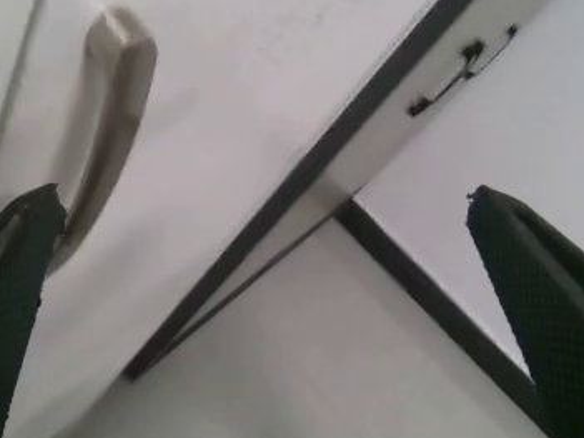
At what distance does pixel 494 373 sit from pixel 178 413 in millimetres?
832

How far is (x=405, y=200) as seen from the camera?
1340 millimetres

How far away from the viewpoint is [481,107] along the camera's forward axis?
118.1cm

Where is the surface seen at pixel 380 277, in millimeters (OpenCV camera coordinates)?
(213, 146, 1398)

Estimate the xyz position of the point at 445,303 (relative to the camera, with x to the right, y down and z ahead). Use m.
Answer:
(0.363, 0.206, 1.372)

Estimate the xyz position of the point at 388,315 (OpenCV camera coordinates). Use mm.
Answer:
(222, 228, 1325)

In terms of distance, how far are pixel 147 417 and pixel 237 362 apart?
0.21 m

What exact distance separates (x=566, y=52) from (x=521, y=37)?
0.08 meters

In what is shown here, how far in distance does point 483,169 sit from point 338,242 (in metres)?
0.37

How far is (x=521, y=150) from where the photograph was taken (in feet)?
3.85

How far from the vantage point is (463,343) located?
1.38 meters

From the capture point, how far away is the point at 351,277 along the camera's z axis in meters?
1.33

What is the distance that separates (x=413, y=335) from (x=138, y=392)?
727 mm

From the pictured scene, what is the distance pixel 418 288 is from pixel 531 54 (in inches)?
23.10

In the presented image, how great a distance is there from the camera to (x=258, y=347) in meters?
1.03

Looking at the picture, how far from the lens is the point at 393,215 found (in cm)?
136.7

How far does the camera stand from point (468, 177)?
4.083ft

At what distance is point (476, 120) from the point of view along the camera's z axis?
1.20 m
